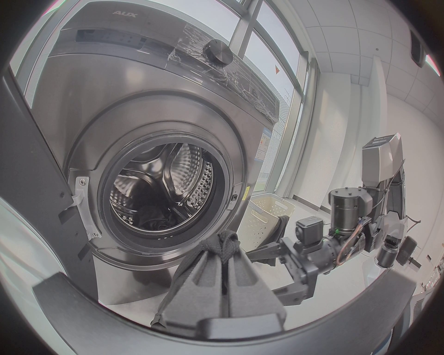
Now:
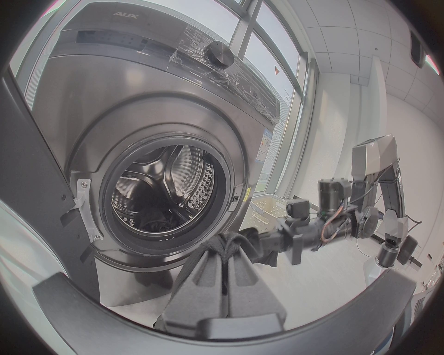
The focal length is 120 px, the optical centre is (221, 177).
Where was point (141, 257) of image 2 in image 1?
[140, 255]
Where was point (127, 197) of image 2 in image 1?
[127, 195]
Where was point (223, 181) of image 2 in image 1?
[222, 180]
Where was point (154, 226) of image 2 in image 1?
[153, 225]
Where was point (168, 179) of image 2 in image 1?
[167, 178]
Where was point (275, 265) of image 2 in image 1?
[273, 264]
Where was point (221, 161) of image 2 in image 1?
[220, 160]
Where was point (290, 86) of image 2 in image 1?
[290, 85]
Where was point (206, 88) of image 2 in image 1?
[205, 87]
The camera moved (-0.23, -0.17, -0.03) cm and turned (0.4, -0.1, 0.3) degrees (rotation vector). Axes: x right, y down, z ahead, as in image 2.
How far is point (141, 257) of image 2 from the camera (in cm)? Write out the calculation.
Same point in image 1: (140, 255)
Lens distortion: too large to triangulate
Depth by eye ~ 24.1 cm
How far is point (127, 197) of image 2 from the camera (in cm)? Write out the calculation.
Same point in image 1: (127, 195)
Lens distortion: too large to triangulate
Depth by eye ~ 43.4 cm
